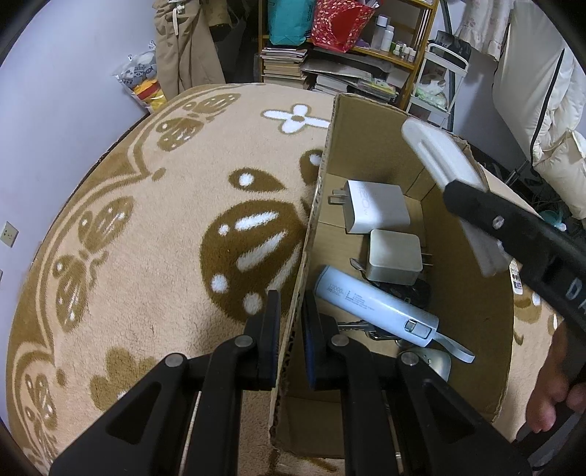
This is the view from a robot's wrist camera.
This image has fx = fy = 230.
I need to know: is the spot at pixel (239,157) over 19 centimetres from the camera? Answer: Yes
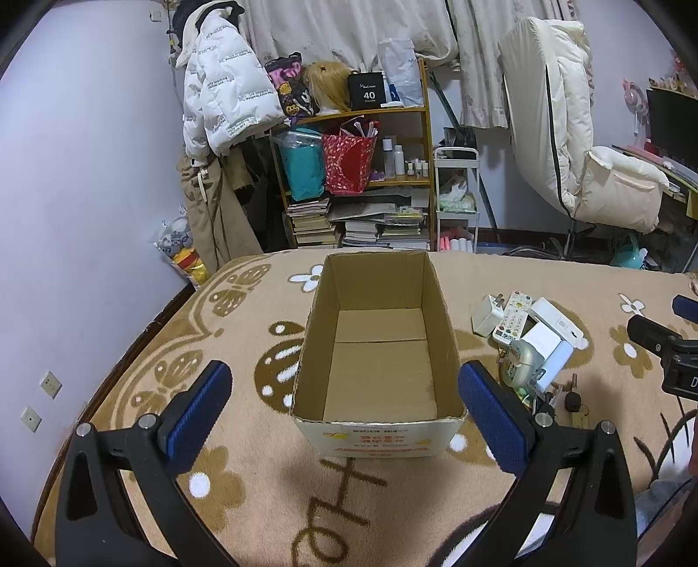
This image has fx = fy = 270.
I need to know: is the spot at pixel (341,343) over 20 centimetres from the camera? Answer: Yes
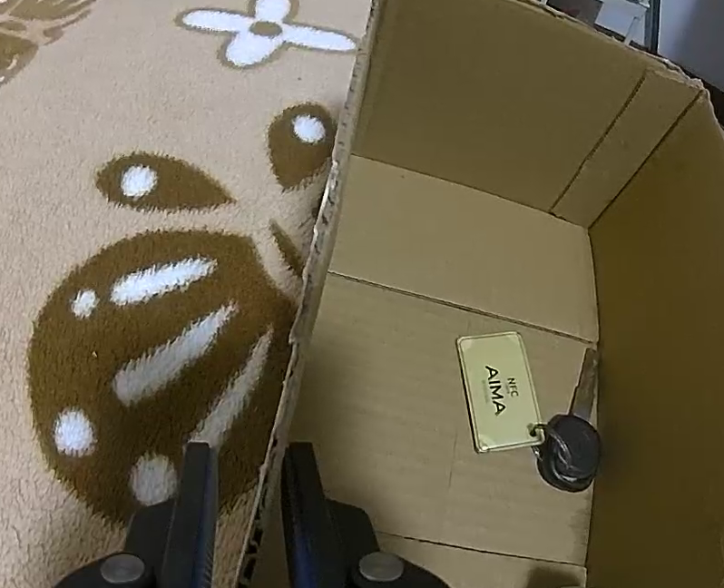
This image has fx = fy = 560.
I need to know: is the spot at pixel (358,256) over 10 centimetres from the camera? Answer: Yes
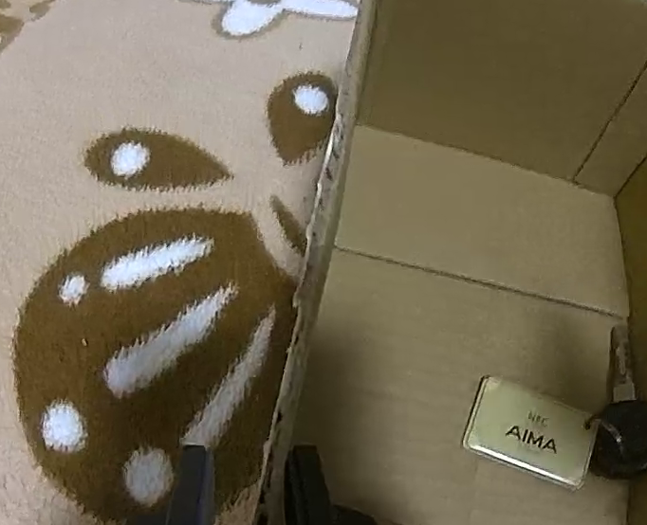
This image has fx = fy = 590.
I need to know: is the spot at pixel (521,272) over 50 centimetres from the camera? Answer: No
